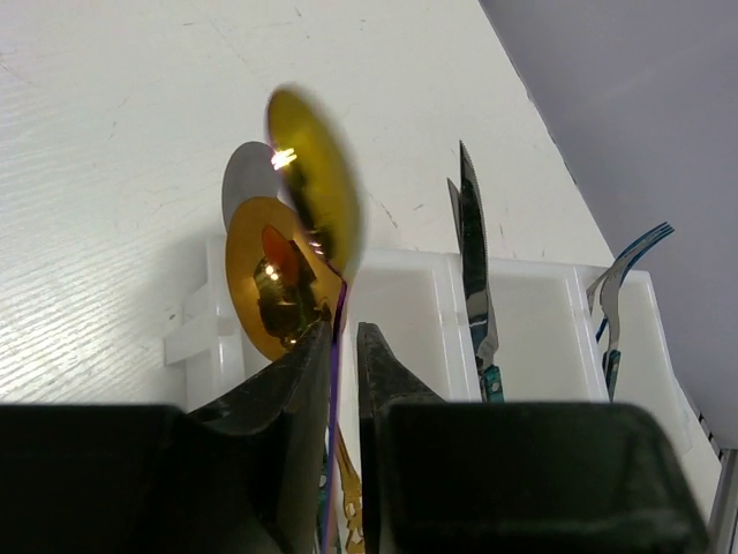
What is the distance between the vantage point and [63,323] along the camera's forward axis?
0.20 m

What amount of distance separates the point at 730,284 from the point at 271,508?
0.63 m

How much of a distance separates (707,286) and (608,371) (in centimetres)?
29.2

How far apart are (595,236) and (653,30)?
0.21m

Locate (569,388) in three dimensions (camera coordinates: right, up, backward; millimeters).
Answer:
(137, -70, -295)

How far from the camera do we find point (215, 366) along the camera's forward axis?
0.520 feet

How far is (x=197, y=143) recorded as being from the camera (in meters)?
0.26

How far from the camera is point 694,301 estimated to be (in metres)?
0.54

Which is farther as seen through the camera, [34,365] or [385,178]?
[385,178]

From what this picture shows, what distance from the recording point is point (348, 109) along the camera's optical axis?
0.33 meters

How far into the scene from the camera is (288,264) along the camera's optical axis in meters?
0.16

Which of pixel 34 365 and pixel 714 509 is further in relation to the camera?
pixel 714 509

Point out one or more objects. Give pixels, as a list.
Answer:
- thin purple handle (334,398)

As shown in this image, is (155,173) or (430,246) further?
(430,246)

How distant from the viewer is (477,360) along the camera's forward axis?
26.2 centimetres

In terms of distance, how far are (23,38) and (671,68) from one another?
54.6cm

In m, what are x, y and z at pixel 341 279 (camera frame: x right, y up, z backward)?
(-0.006, 0.000, -0.153)

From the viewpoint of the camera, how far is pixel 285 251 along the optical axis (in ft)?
0.52
